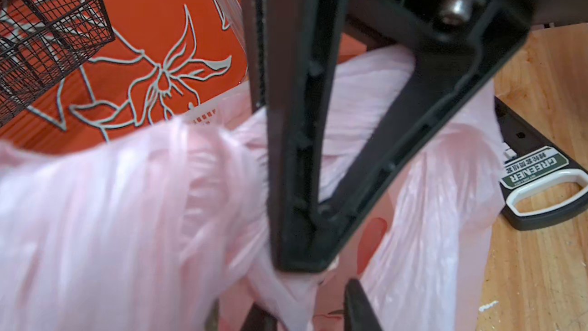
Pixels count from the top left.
Distance, please: fingertips to the pink bag at [39, 288]. In centimeters, please. Return JSON. Answer: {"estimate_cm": 6.8}
